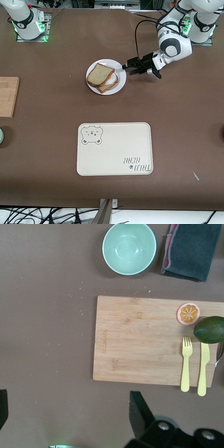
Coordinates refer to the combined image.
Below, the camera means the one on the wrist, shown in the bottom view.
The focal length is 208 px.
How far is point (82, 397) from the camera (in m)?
0.61
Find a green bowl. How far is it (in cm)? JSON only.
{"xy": [129, 247], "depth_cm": 49.6}
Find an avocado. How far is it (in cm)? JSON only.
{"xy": [214, 329], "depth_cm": 47.2}
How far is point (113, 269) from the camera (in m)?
0.47
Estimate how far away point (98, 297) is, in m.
0.53
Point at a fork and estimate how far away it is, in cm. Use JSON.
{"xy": [185, 362], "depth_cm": 54.9}
